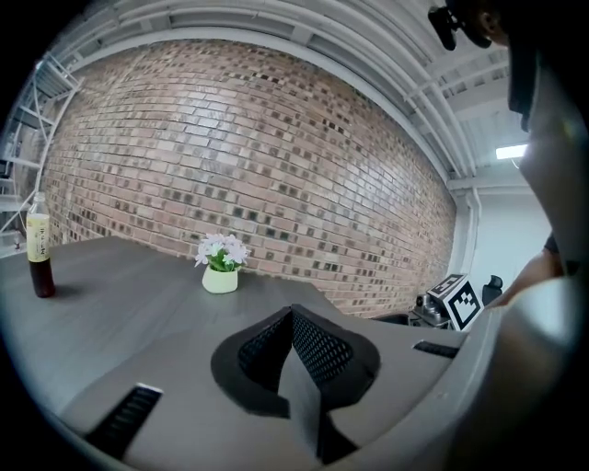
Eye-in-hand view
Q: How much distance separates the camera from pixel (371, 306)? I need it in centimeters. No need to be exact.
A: 104
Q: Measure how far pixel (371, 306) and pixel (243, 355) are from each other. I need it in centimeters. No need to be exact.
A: 134
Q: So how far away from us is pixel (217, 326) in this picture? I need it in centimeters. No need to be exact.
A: 28
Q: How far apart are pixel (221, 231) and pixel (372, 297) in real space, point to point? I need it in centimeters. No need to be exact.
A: 122
